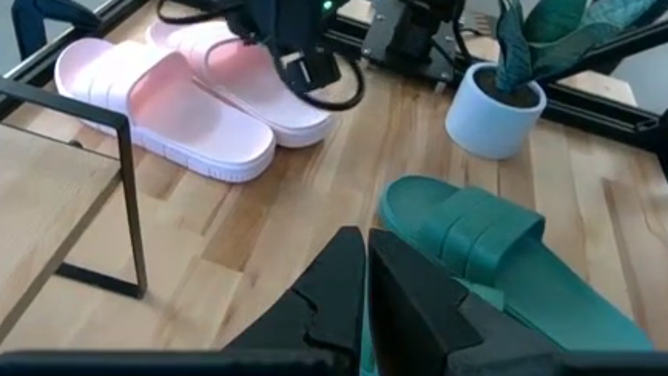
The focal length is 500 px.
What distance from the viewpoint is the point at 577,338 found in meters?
0.410

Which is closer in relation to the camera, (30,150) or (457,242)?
(30,150)

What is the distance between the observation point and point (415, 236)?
454mm

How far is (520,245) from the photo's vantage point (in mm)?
441

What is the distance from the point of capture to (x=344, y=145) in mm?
559

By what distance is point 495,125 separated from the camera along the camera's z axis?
565 millimetres

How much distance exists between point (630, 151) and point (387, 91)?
0.341 meters

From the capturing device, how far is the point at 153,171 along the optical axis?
471 mm

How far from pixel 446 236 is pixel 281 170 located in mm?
179

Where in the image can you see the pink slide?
(280, 93)

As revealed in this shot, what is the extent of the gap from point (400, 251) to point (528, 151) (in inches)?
23.13

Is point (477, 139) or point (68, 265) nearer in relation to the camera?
point (68, 265)

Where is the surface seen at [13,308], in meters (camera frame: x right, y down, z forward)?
(-0.136, 0.051, 0.211)

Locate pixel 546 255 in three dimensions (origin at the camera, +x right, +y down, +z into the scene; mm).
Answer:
(188, 59, 445)

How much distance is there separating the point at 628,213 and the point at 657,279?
9.2 cm

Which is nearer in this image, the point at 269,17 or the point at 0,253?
the point at 0,253

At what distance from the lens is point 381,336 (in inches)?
3.48

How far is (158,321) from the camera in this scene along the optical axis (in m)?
0.378
